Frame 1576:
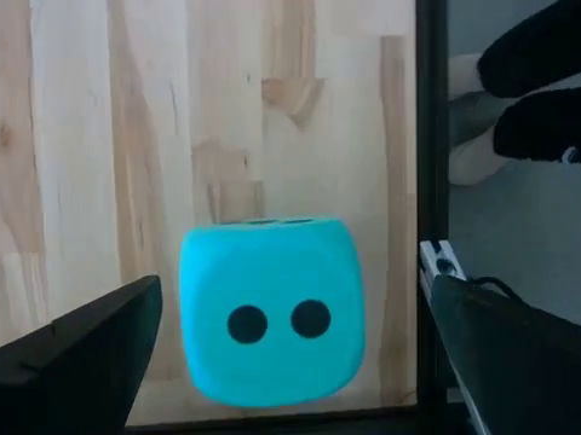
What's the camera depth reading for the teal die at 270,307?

16.0 centimeters.

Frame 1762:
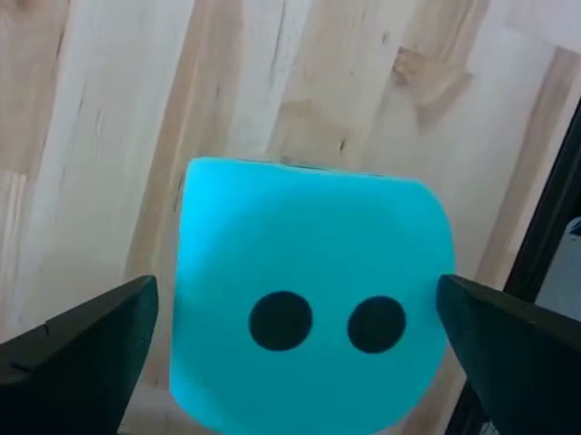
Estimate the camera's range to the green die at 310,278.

9.9 centimeters.

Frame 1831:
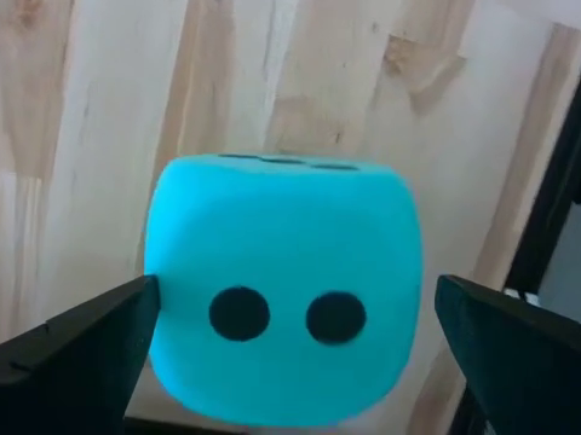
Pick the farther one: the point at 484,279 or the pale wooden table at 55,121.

The point at 484,279.

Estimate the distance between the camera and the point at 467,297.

9.5 centimeters.

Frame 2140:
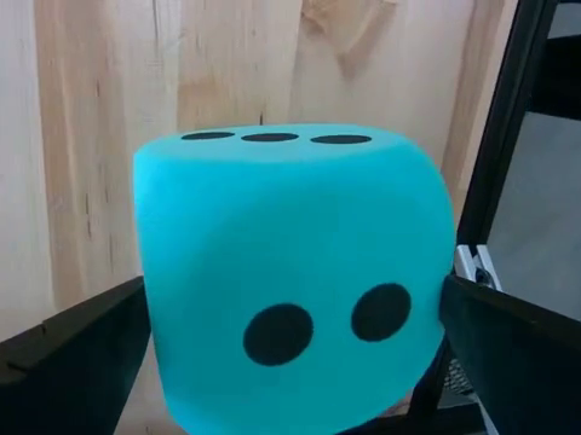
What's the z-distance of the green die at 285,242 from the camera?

8.5 centimeters.

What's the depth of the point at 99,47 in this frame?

12.4 centimeters.

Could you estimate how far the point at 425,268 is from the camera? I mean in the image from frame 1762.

10.6 centimeters.

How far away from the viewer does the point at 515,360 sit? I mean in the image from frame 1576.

7.9 centimeters.

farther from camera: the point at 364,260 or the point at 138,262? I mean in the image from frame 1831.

The point at 138,262.

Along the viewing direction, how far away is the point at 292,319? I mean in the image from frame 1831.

10.4 centimeters.

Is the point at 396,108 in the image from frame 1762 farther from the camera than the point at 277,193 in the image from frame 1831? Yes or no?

Yes.

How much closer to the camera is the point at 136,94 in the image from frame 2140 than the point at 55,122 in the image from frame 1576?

8.6 centimeters.

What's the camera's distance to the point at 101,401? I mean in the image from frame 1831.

7.5 centimeters.

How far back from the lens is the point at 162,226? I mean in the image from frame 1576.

23.0 centimeters.

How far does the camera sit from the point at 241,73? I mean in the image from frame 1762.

16.3 centimeters.

